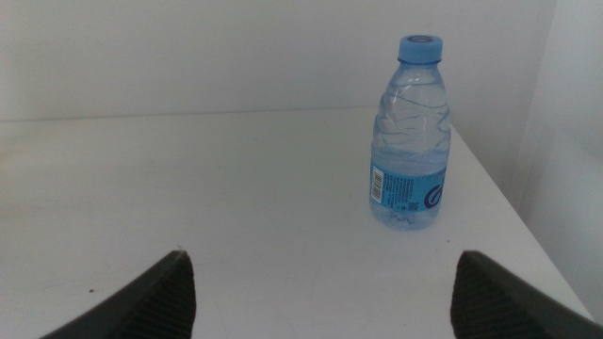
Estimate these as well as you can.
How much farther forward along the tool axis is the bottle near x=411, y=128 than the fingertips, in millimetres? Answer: 233 millimetres
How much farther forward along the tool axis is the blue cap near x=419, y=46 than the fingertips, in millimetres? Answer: 221 millimetres
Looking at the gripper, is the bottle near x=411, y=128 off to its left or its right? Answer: right
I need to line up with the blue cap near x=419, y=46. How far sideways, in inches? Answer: 3.1 inches to the right
